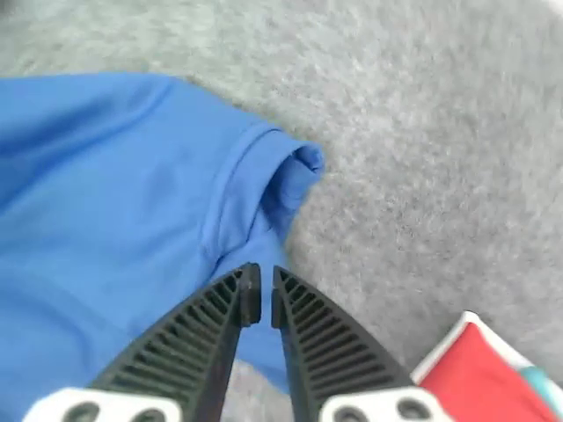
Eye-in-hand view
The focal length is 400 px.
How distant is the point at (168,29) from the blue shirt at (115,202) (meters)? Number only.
0.100
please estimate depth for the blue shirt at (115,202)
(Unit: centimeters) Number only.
21.1
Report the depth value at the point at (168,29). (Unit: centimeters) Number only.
22.3
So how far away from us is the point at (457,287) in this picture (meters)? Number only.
0.247
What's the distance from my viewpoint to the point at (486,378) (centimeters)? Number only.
20.9
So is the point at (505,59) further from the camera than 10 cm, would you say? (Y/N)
Y
